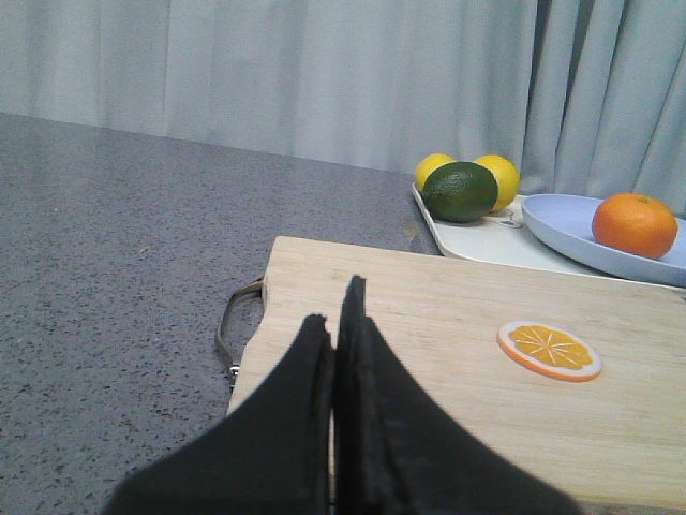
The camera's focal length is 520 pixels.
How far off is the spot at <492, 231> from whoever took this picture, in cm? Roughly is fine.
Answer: Around 57 cm
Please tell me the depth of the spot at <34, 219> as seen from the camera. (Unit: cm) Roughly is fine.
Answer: Around 42 cm
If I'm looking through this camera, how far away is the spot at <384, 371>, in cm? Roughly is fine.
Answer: Around 9 cm
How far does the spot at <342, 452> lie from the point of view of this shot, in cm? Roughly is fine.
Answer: Around 9 cm
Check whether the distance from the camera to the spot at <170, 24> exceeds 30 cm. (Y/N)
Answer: Y
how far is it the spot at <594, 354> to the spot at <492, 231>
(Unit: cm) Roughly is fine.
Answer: Around 27 cm
